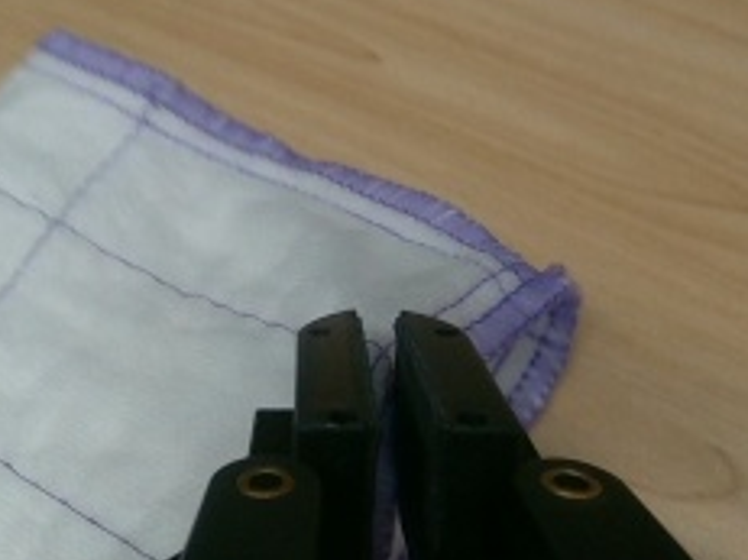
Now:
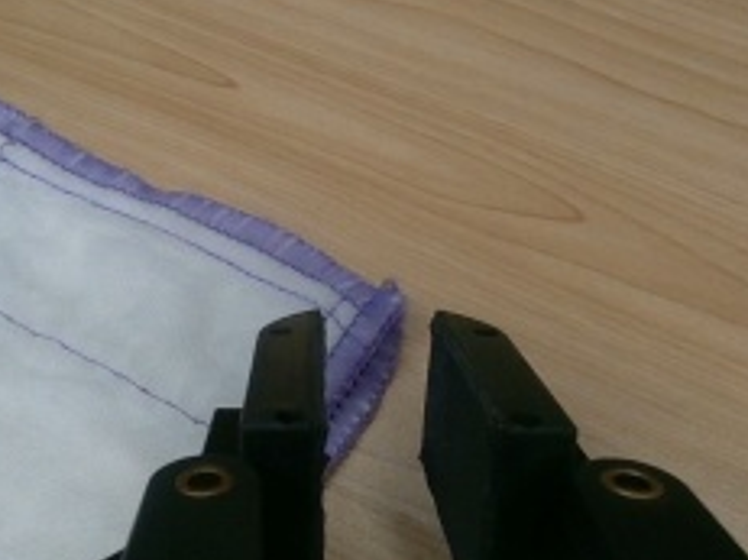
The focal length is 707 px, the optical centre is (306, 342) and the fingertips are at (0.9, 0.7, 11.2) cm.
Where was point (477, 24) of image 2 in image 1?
out of view
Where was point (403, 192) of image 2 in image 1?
[563, 175]
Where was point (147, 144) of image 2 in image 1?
[291, 117]
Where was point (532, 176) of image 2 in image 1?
[706, 162]
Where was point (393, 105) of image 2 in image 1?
[548, 82]
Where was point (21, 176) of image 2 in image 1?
[165, 140]
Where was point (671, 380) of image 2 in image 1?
out of view
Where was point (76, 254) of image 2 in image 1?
[222, 216]
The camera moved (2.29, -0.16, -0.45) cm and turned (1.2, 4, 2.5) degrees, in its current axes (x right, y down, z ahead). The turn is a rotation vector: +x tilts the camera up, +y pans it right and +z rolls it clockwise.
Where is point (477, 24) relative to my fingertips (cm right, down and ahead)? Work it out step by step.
Match in image 1: out of view, so can't triangulate
Estimated depth ≈ 20.3 cm
Right of the camera = (x − centre x) × depth ÷ focal length = (477 − 306) × 20.3 ÷ 707 = 4.9 cm
Down from the camera = (y − centre y) × depth ÷ focal length = (24 − 342) × 20.3 ÷ 707 = -9.1 cm
Offset = (right, down, depth) − fingertips = (4.9, -9.1, 20.3) − (0.9, 0.7, 11.2) = (4.0, -9.8, 9.1) cm
Between the fingers? no
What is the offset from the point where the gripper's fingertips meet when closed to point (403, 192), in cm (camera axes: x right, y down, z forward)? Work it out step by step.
Match in image 1: (563, 175)
Lens distortion: small
Without the rotation = (563, 175) rotated by (-1.2, -4, -2.5) degrees = (500, 184)
Disparity in x = 500 − 403 = 97 px
Pixels from centre = 500 − 306 = 194 px
Depth = (focal length × move right − pixels from centre × move ahead) ÷ disparity = (707 × 2.29 − 194 × (-0.45)) ÷ 97 = (1619.03 − (-87.3)) ÷ 97 = 1706.33 ÷ 97 = 17.6 cm
Right of the camera = (x − centre x) × depth ÷ focal length = (403 − 306) × 17.6 ÷ 707 = 2.4 cm
Down from the camera = (y − centre y) × depth ÷ focal length = (192 − 342) × 17.6 ÷ 707 = -3.7 cm
Offset = (right, down, depth) − fingertips = (2.4, -3.7, 17.6) − (0.9, 0.7, 11.2) = (1.5, -4.4, 6.4) cm
Between the fingers? no
